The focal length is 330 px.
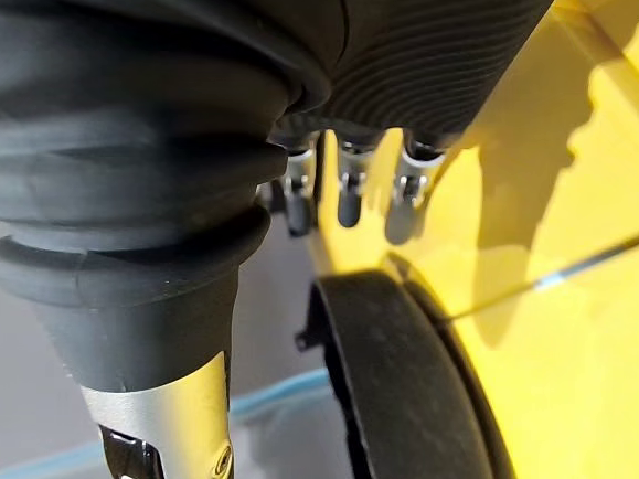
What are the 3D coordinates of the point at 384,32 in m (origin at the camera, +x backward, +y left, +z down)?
(-0.071, -0.013, -0.042)

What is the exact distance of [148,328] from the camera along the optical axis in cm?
5.9

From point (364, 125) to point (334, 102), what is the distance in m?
0.017

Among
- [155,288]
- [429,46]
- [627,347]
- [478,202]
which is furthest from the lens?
[478,202]

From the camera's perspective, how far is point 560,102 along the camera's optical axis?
126 millimetres

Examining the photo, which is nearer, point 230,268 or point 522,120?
point 230,268

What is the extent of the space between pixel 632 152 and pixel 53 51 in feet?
0.483

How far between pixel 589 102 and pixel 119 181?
0.471ft

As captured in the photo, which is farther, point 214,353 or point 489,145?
point 489,145

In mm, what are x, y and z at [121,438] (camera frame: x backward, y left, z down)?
(-68, 42, 43)

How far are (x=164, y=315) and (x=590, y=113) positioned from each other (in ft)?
0.475

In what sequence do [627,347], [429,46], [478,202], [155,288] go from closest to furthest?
[155,288]
[429,46]
[627,347]
[478,202]

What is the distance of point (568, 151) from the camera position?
126 millimetres

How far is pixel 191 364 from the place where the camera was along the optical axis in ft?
0.224

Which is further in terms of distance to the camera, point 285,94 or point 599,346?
point 599,346

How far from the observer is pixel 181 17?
0.146 feet

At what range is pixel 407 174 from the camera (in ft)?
0.466

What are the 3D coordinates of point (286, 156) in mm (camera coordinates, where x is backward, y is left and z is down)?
(-71, 7, -17)

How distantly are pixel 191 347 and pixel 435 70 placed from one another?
3.30 inches

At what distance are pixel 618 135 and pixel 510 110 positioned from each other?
1.65 inches

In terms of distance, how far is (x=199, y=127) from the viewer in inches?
2.02

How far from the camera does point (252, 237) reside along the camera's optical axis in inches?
2.60

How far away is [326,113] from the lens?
3.74 inches
